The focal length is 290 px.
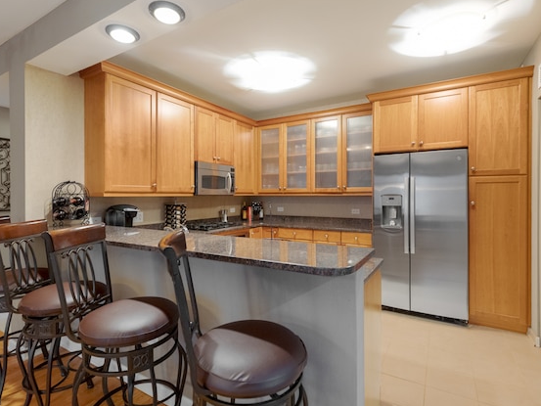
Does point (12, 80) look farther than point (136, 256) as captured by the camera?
Yes

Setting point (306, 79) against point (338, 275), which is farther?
point (306, 79)

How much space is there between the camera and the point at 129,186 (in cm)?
276

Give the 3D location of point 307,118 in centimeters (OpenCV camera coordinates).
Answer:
(53, -120, 419)

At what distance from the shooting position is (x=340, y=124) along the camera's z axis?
3.97 meters

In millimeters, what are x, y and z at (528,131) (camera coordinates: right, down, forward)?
(2403, -666, 2763)

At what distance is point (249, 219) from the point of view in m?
4.65

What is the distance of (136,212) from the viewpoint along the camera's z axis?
292cm

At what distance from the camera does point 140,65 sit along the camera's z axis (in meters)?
3.05

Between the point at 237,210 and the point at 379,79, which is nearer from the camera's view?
the point at 379,79

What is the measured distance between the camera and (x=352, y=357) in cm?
124

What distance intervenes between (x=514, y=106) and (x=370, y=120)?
56.4 inches

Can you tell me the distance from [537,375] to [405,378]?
0.97 meters

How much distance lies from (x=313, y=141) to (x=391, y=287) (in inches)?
84.5

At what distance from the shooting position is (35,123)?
2.35 meters

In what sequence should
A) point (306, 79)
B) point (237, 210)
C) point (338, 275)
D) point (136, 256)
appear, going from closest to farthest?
point (338, 275)
point (136, 256)
point (306, 79)
point (237, 210)

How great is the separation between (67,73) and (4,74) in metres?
0.59

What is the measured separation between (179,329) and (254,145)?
330 cm

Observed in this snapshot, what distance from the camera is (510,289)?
2.83 metres

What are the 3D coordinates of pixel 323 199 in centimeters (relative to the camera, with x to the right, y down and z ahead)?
(80, -6, 448)

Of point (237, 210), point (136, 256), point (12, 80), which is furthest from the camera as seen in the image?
point (237, 210)

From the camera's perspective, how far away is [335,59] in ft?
9.68

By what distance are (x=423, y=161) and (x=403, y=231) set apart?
0.76 meters
